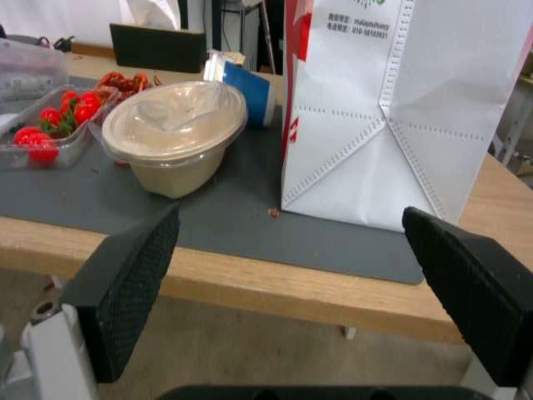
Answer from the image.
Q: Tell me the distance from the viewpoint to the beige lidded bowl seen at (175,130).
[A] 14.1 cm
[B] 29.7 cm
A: [B]
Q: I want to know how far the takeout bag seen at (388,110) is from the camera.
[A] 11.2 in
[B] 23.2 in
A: [A]
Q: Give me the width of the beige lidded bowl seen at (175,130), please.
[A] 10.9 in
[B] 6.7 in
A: [B]
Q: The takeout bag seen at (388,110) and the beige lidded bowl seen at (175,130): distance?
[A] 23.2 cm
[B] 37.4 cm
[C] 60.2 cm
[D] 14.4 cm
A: [A]
